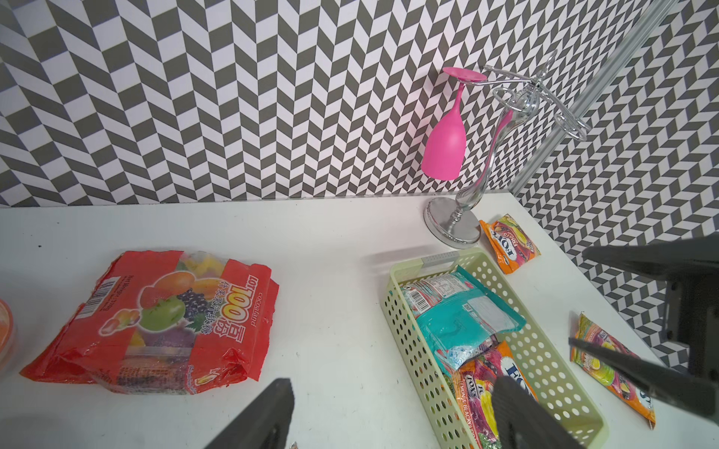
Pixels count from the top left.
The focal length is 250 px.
In this photo, the way the red bag near x=168, y=329 must go, left or right, to reach the pale green perforated plastic basket near x=565, y=401 is right.
The depth of the teal candy bag near x=473, y=314 relative to the red bag near x=168, y=329, from the camera's perspective: farther.
The side of the image the teal candy bag near x=473, y=314 must move toward to reach the red bag near x=168, y=329 is the left.
The teal candy bag near x=473, y=314 is the target; the vertical direction the pale green perforated plastic basket near x=565, y=401 needs to travel in the image is up.
